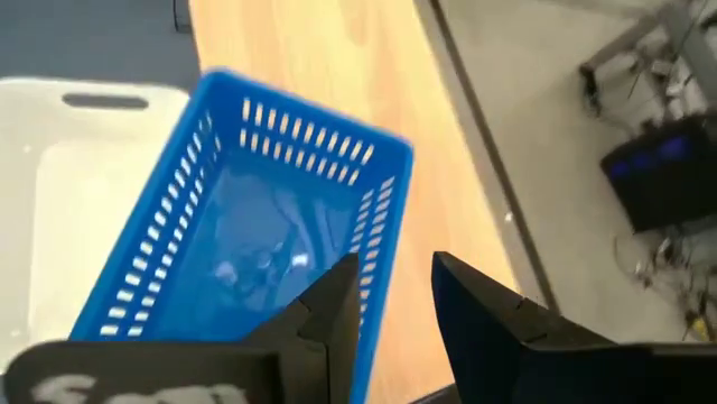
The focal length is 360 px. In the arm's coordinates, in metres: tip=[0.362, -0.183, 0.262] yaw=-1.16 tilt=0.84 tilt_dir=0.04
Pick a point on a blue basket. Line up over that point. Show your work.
Blue basket: pixel (272, 196)
Where the gripper would land: (302, 311)
Error right in the image ≈ -0.025 m
Error up in the image ≈ 0.065 m
Image right, in the arm's axes = (cos(yaw), sin(yaw)) = (cos(-1.16), sin(-1.16)) = (0.399, -0.917)
Image up, in the arm's axes = (-sin(yaw), cos(yaw)) = (0.917, 0.399)
Move = error right × image right + error up × image up = -0.025 × (0.399, -0.917) + 0.065 × (0.917, 0.399) = (0.050, 0.049) m
New position = tip + move = (0.362, -0.183) + (0.050, 0.049) = (0.412, -0.134) m
Length of the move = √(0.050² + 0.049²) = 0.070 m
Lined up before moving (within 0.02 m)? 0.070 ≥ 0.02, so no
